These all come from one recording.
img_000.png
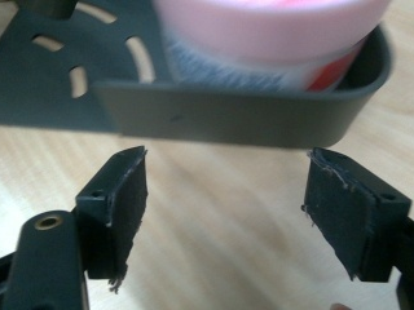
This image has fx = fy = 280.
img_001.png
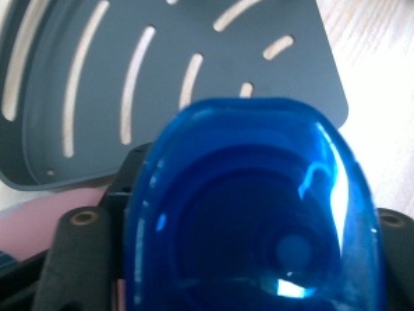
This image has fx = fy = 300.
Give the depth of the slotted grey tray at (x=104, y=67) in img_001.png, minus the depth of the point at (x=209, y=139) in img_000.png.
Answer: 3 in
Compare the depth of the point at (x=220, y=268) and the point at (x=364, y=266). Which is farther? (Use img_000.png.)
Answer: the point at (x=220, y=268)
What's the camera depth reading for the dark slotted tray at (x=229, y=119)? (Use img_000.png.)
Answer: 5 in
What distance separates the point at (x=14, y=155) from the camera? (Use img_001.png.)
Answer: 7 in
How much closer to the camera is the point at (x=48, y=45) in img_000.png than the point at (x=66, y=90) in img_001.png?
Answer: 1 in
